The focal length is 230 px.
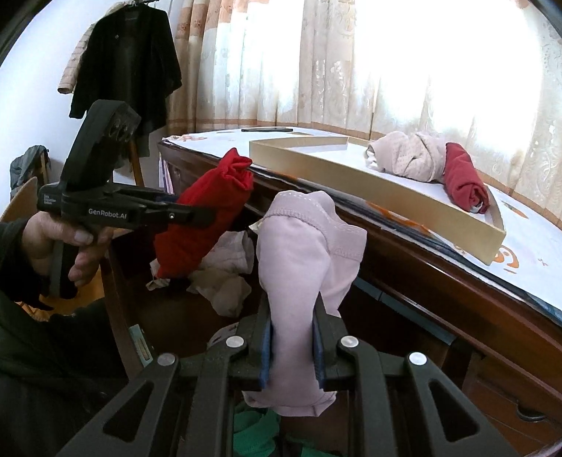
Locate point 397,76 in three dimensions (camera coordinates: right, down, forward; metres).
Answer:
(0.365, -0.495, 0.532)

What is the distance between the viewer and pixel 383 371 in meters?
0.060

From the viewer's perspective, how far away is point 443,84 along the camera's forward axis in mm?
437

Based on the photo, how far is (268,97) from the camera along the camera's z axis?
0.907 m

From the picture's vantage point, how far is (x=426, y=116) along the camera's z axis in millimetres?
530

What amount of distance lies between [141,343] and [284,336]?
0.119 meters

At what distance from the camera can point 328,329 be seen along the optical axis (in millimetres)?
83

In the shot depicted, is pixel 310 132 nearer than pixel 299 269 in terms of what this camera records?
No

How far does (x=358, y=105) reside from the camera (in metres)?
0.685

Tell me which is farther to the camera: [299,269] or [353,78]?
[353,78]

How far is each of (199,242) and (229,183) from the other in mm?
77

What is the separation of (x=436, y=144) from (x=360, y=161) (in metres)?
0.126

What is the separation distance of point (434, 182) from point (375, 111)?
492 mm

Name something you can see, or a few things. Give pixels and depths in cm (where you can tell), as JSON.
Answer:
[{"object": "dark coat", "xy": [128, 63]}, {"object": "open drawer", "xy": [132, 288], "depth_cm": 26.6}]

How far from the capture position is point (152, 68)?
83.7 centimetres

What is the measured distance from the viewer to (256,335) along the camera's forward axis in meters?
0.080

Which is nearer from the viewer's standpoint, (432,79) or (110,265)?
(110,265)

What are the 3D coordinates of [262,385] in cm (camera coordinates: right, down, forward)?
(-0.7, 5.2, 6.2)
